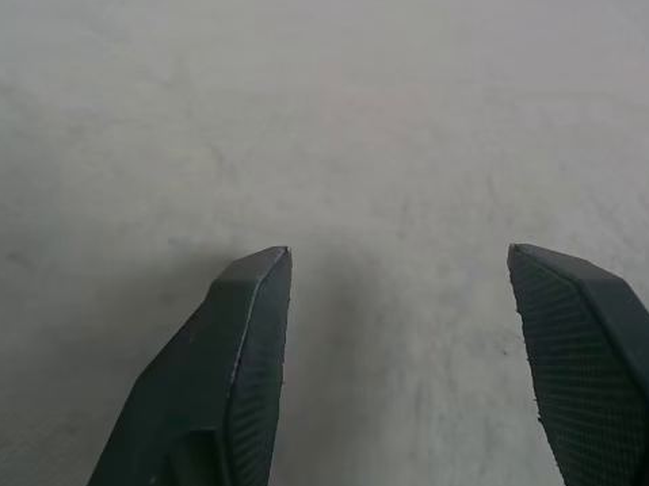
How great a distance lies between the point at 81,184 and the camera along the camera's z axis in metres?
0.105

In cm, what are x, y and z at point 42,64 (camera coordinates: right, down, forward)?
(-6.1, -3.9, 11.4)

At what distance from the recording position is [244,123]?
0.439ft

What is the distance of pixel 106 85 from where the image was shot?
0.119 m

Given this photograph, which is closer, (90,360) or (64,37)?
(90,360)

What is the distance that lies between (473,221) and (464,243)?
1.1cm

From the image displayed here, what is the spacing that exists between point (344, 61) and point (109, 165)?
90mm

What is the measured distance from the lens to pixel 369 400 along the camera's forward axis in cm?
11.0

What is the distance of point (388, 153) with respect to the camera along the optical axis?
0.157m

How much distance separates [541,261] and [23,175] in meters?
0.098

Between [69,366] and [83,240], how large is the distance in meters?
0.024

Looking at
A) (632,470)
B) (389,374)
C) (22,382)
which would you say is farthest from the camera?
(389,374)

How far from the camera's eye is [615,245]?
0.200 metres

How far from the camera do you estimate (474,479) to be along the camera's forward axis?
113 mm

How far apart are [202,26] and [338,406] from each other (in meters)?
0.105

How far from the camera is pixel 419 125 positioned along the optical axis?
0.174 m

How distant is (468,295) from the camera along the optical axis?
0.143 m

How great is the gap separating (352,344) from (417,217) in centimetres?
4.8

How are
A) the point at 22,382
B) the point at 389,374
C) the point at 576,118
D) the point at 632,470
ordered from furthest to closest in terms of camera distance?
the point at 576,118 → the point at 389,374 → the point at 22,382 → the point at 632,470

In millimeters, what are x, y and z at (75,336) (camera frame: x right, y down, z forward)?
(-41, 15, 90)

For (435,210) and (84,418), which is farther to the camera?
(435,210)

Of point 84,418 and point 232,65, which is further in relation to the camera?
point 232,65

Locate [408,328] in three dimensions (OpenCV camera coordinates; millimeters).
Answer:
(20, 20, 126)
